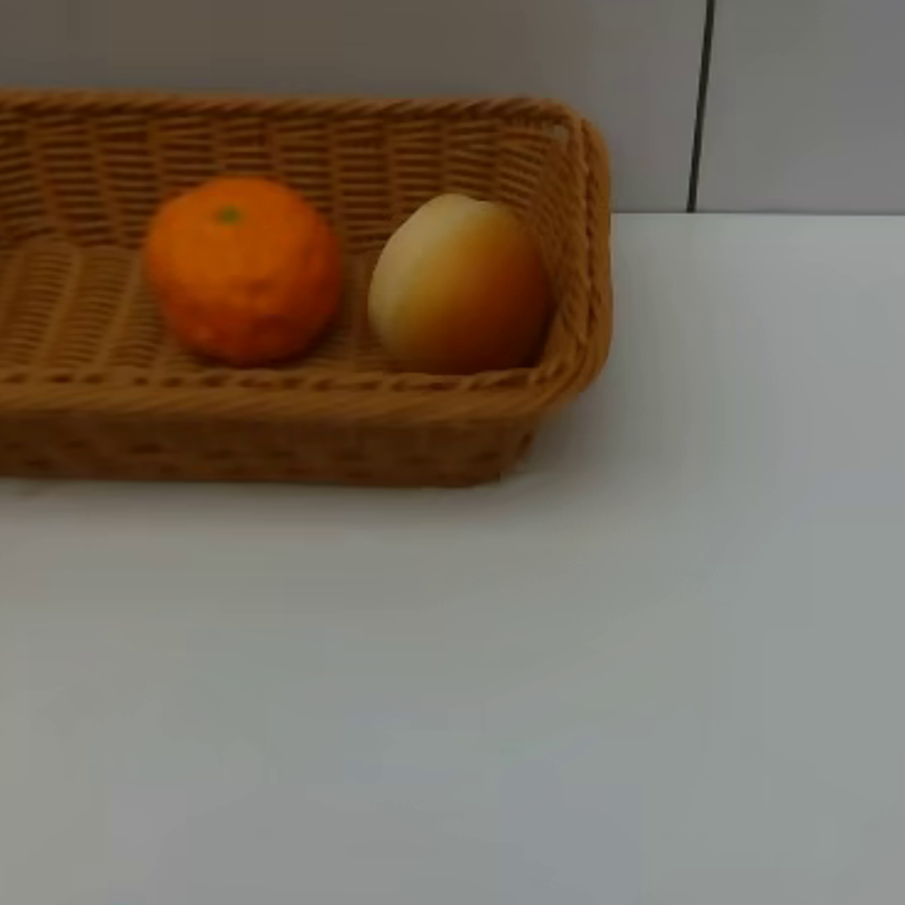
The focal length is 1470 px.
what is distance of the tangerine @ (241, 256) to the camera 0.557 m
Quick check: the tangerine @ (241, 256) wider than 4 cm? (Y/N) Y
